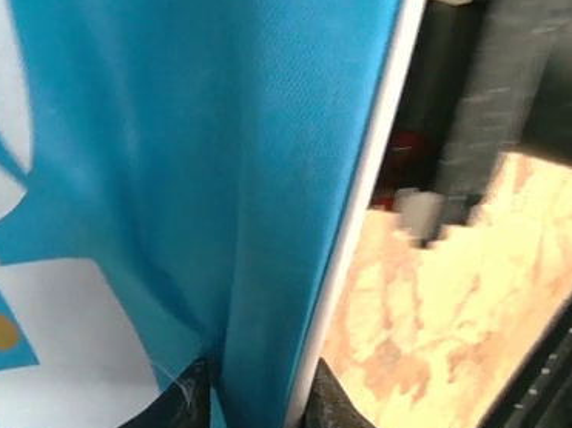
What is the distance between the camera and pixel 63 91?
0.173 m

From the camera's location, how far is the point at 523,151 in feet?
0.456

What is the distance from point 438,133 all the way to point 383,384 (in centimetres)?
20.1

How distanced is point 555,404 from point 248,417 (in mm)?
305

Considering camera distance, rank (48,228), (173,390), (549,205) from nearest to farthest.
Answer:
1. (173,390)
2. (48,228)
3. (549,205)

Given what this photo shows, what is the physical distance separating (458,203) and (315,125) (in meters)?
0.036

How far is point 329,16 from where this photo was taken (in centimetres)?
9.9

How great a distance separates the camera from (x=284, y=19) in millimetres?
102

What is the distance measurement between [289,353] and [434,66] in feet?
0.184

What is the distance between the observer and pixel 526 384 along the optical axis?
0.369 meters

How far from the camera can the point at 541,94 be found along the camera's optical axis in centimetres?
12.5

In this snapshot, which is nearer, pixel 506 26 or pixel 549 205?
pixel 506 26

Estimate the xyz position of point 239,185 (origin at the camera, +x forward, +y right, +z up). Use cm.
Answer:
(12.7, -0.9, 0.5)

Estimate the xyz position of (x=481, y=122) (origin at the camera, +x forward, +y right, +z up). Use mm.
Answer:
(116, 34, 16)

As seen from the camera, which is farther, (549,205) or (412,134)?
(549,205)

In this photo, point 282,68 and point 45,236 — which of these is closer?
point 282,68

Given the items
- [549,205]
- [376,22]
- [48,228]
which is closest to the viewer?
[376,22]

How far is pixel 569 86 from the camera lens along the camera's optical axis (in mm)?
123

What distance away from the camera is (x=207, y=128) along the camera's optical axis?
0.135 m

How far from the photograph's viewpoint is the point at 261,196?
11.1 centimetres

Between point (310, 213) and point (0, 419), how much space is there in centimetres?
13.7

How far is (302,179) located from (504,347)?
0.286m

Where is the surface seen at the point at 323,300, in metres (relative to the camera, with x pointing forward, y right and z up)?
(0.108, 0.006, -0.014)
